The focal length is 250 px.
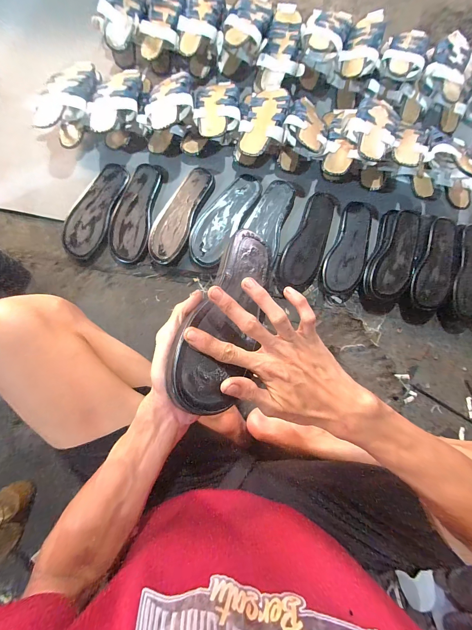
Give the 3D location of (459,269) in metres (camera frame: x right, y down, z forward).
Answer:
(0.580, -0.119, 0.663)

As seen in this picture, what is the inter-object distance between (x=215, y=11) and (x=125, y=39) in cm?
24.2

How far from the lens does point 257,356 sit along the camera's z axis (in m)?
0.271

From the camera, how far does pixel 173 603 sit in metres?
0.218

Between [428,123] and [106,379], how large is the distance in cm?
106.9

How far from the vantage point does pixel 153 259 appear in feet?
2.075

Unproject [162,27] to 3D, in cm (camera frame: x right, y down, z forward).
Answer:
(-18.7, -72.8, 64.7)

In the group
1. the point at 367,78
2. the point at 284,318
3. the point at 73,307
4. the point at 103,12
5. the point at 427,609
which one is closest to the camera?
the point at 284,318

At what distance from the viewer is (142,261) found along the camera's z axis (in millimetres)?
641

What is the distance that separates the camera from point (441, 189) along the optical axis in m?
0.702

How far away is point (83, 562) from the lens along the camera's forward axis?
0.273 meters

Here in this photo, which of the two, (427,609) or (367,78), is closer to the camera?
(427,609)

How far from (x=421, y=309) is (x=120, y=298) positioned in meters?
0.757

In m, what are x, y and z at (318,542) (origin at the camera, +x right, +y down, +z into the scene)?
(0.095, 0.262, 0.293)

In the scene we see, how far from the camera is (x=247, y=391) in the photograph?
0.856ft

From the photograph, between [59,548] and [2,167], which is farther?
[2,167]

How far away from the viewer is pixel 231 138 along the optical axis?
0.652 m

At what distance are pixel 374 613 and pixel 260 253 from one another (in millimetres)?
384

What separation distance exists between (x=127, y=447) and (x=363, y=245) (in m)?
0.668

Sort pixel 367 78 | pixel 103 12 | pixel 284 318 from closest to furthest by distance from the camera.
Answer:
pixel 284 318, pixel 103 12, pixel 367 78

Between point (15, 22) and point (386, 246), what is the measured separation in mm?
1116

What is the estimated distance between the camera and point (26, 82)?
680mm
